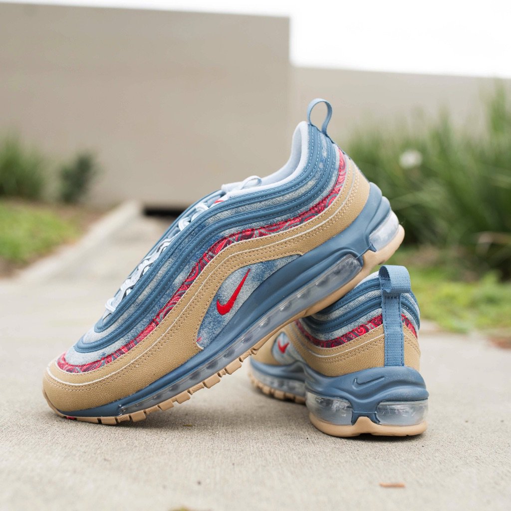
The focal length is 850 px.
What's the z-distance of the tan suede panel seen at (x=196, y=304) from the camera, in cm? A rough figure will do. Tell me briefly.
Close to 62 cm.
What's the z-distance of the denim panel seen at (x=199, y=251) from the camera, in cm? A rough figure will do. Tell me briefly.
Close to 62 cm.
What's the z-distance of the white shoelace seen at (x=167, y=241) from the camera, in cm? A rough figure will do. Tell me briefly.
Close to 65 cm.
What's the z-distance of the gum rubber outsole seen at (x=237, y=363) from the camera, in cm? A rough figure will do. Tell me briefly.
Close to 61 cm.
